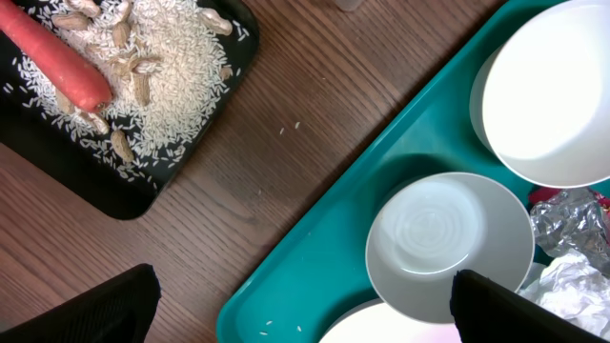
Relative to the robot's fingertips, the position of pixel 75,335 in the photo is lower.
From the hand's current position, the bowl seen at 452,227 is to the right.
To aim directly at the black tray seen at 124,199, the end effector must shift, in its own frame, down.
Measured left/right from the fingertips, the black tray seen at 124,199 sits 15 cm left.
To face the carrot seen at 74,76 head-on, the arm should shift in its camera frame up.
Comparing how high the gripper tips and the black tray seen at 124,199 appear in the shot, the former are lower.
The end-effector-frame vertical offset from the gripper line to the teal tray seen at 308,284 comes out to 15 cm down.
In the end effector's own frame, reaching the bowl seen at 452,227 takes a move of 12 cm right, 9 cm down and 15 cm forward.
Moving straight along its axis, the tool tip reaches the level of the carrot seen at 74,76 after 16 cm.
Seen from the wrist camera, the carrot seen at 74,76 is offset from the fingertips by 17 cm left.
